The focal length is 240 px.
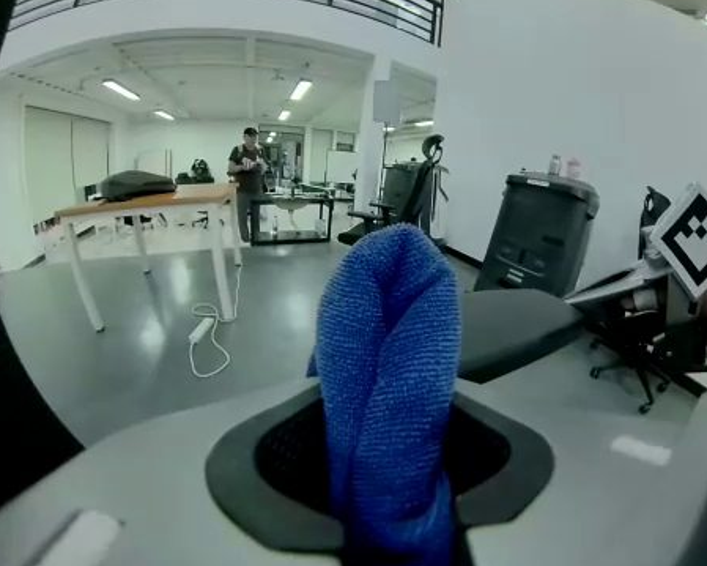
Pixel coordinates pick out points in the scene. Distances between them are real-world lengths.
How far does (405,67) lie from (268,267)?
294.7 centimetres

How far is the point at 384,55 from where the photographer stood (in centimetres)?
206.8

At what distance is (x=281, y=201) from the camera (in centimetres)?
256.7

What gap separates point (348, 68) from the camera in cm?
273.4

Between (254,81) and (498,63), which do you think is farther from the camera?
(254,81)

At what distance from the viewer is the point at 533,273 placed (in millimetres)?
1181

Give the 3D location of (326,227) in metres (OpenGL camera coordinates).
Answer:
(-0.345, 0.698, -2.952)

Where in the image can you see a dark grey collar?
[503, 473]

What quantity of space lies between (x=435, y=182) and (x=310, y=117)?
14.351ft

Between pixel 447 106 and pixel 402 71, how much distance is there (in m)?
0.83

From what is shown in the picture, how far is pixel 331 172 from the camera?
225.77 inches

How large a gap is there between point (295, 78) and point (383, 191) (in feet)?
9.29

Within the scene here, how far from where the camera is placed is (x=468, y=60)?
188.0 cm

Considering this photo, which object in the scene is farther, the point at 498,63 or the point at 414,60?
the point at 414,60

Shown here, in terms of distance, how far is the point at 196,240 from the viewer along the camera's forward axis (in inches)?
117.51

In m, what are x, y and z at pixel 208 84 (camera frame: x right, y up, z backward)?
(-2.644, 3.382, -3.027)

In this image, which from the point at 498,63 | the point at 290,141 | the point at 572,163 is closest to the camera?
the point at 572,163

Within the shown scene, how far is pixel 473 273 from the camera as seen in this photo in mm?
2338
